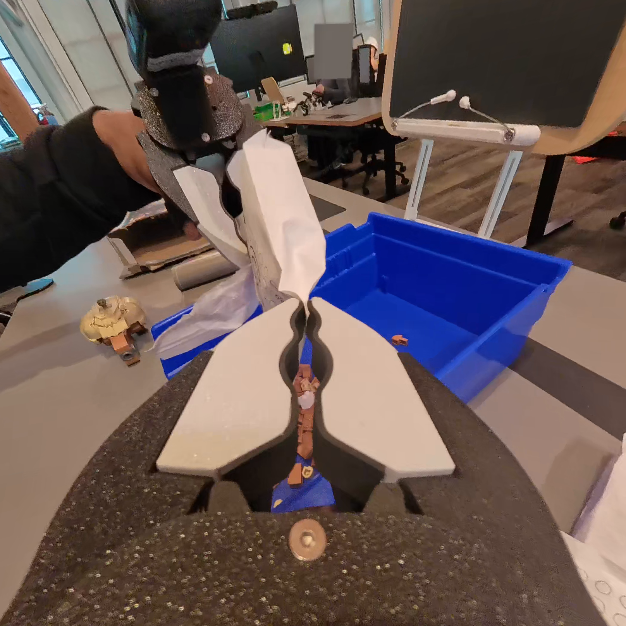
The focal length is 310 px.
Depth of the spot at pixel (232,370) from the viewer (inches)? 3.4 in from the camera.
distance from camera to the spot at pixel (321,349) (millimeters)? I'd say 98 mm.
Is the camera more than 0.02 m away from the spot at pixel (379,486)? Yes.
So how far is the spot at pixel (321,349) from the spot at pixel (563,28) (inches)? Somewhere around 14.2 in.
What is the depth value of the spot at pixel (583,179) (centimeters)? Roughly 241.1 cm from the viewpoint.
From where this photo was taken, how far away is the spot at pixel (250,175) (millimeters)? Its depth is about 156 mm.
